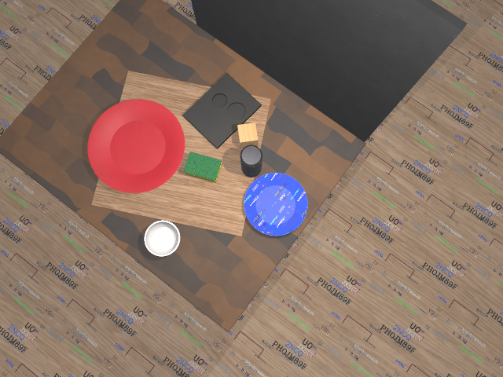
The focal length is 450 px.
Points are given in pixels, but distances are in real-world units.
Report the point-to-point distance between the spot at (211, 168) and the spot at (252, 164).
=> 0.144 meters
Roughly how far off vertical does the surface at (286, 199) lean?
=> 90 deg
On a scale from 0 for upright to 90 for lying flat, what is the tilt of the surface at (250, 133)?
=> 90 deg
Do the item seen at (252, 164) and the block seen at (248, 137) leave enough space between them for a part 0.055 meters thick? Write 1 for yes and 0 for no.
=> 0
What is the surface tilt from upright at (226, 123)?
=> 90 deg
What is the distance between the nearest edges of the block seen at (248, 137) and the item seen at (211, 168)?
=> 0.062 meters
